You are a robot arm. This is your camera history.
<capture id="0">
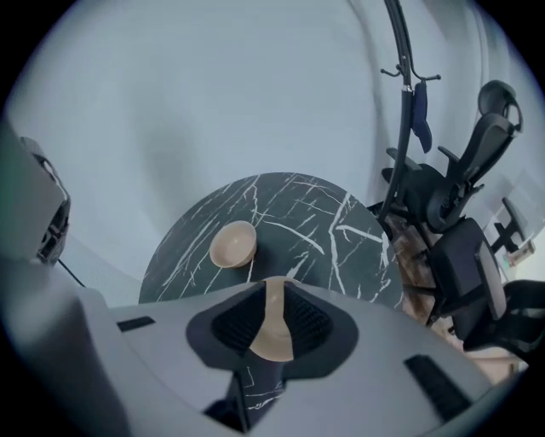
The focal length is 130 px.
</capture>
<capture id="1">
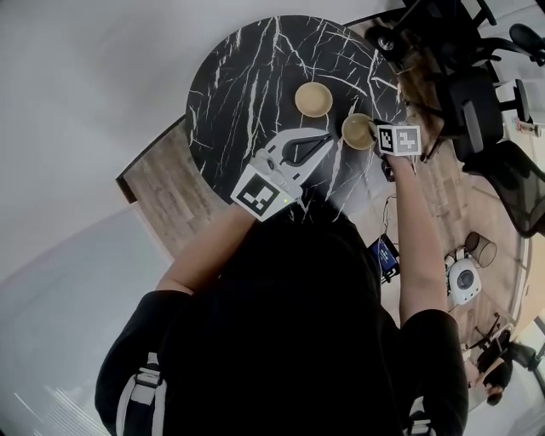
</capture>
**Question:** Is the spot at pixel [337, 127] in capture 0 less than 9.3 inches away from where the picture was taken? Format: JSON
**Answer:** {"estimate": false}

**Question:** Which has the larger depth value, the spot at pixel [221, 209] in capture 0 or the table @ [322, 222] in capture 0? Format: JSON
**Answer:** {"estimate": "spot at pixel [221, 209] in capture 0"}

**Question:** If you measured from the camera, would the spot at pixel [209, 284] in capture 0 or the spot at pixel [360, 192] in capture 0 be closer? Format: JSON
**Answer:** {"estimate": "spot at pixel [209, 284] in capture 0"}

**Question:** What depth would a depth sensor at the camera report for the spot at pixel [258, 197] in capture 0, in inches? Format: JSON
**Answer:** {"estimate_in": 17.5}

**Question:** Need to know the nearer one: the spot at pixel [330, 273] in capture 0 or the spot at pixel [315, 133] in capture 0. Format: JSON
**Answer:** {"estimate": "spot at pixel [330, 273] in capture 0"}

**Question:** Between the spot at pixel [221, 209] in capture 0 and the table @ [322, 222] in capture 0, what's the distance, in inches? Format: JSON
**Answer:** {"estimate_in": 14.6}

